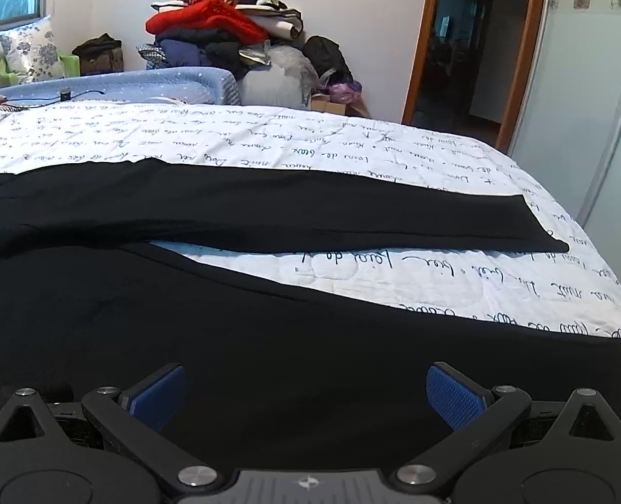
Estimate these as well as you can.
<question>Out of the spot at 320,43 and the bed near 362,145, which one is the farther away?</question>
<answer>The spot at 320,43</answer>
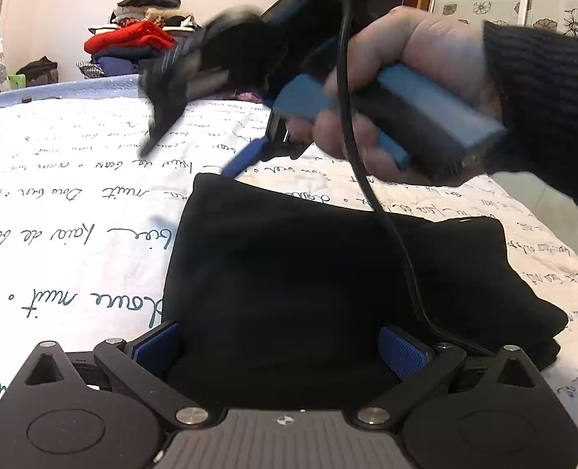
<question>Out of the spot at 281,182 and the spot at 545,233, which one is the farther away?</question>
<answer>The spot at 545,233</answer>
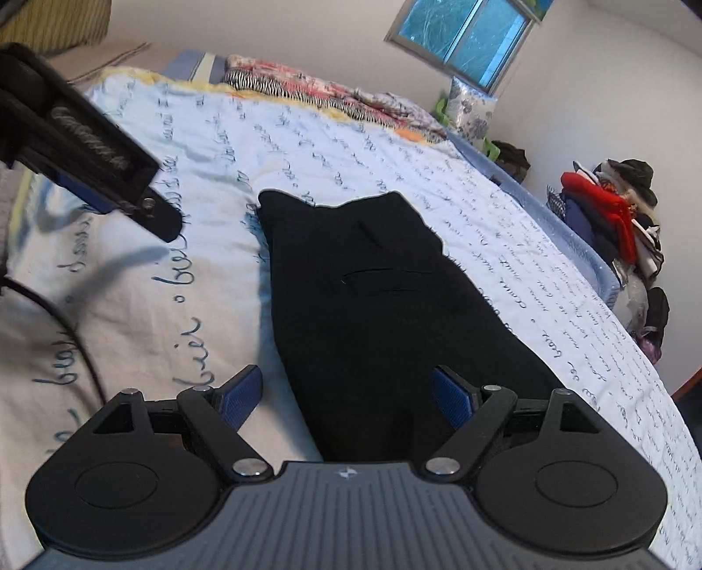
<question>Out of the spot at 308,117 and the spot at 365,270, which one is the farther away?</question>
<answer>The spot at 308,117</answer>
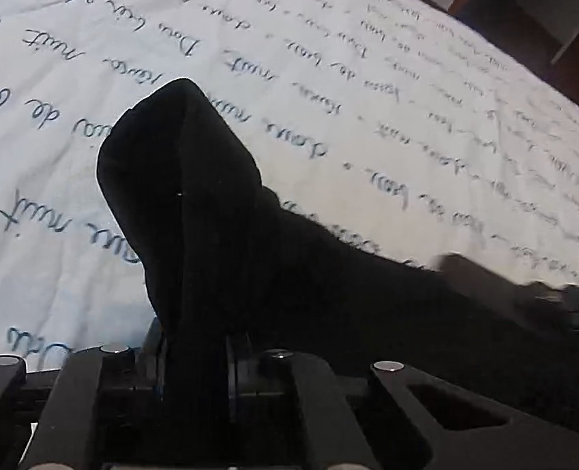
<question>Out of the spot at 365,201 and the spot at 534,257, which one is the farther away?</question>
<answer>The spot at 534,257</answer>
